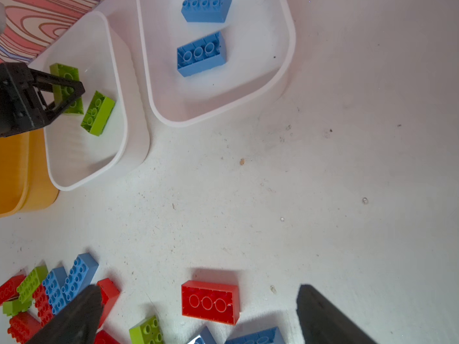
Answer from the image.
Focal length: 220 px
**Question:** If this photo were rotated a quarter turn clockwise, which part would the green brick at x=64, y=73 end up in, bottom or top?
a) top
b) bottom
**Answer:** a)

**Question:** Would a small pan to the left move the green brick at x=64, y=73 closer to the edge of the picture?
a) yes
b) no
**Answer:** b)

